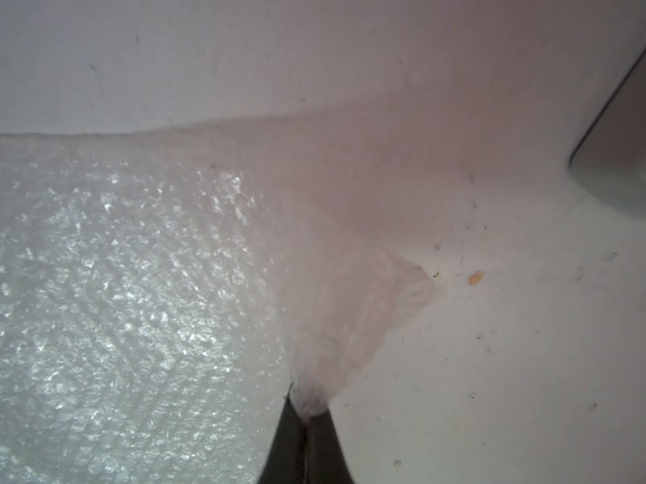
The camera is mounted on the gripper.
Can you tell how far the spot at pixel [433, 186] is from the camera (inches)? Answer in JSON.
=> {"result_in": 4.8}
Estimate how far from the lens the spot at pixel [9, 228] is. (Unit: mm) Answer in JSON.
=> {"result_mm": 105}
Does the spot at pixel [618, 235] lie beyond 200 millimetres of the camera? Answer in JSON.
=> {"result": false}
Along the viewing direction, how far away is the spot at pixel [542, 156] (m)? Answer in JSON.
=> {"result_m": 0.119}
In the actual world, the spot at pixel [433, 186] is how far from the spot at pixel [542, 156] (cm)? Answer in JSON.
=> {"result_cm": 4.6}
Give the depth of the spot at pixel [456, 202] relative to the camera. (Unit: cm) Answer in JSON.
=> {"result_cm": 12.4}
